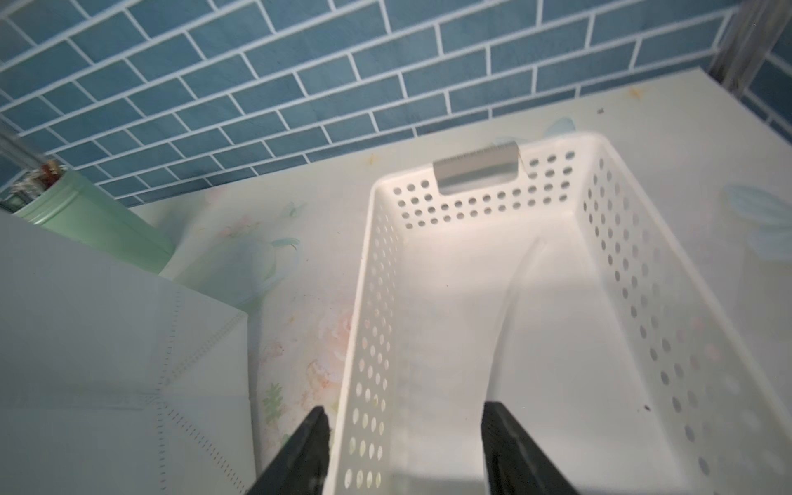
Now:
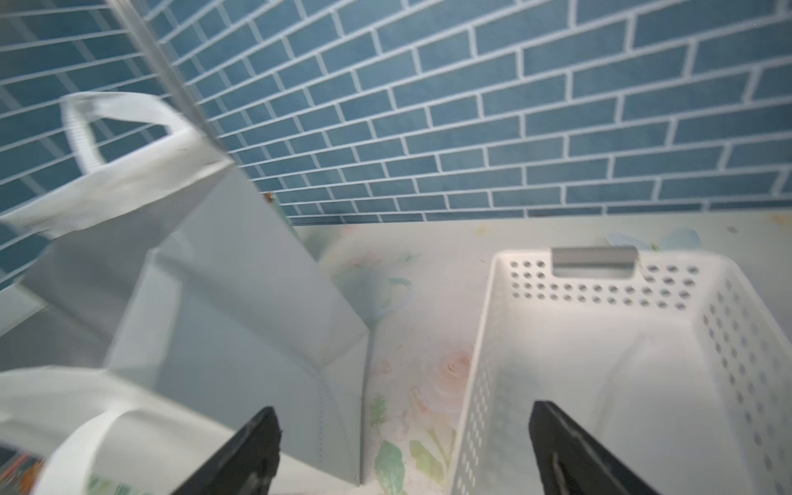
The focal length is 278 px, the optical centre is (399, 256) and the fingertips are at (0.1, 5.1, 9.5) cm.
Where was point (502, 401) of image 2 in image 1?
[407, 348]
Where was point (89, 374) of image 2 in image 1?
out of view
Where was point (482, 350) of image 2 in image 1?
[363, 305]
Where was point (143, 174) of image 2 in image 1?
out of view
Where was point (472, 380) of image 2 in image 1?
[353, 345]
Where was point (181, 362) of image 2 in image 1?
out of view
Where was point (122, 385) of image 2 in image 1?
out of view
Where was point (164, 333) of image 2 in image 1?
out of view
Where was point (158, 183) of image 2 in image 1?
out of view
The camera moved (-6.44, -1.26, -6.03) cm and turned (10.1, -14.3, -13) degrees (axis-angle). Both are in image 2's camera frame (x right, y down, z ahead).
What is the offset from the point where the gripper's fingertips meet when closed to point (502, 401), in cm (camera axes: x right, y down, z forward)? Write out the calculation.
In image 1: (407, 348)
Lens distortion: small
With the camera's turn undone = (407, 348) rotated by (-10.1, 14.3, 13) degrees = (452, 418)
Disparity in x = 452 - 502 = -50 px
Pixels from centre = 452 - 399 = 53 px
Depth = (focal length * move right - pixels from centre * move ahead) / disparity = (278 * (-6.44) - 53 * (-6.03)) / (-50) = (-1790.32 - (-319.59)) / (-50) = -1470.73 / (-50) = 29.4 cm
Right of the camera ≈ 10.8 cm
Down from the camera ≈ 14.3 cm
From the fingertips = (right, down, depth) - fingertips = (10.8, 14.3, 29.4) - (0.1, 5.1, 9.5) = (10.7, 9.2, 19.9) cm
Would closing now pinch that exact spot? no
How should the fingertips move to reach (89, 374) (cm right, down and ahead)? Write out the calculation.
In image 1: out of view, so can't triangulate
Estimated depth ≈ 12.4 cm
Right of the camera ≈ -13.9 cm
Down from the camera ≈ 4.9 cm
From the fingertips = (right, down, depth) - fingertips = (-13.9, 4.9, 12.4) - (0.1, 5.1, 9.5) = (-14.0, -0.2, 2.9) cm
Would closing now pinch that exact spot? no
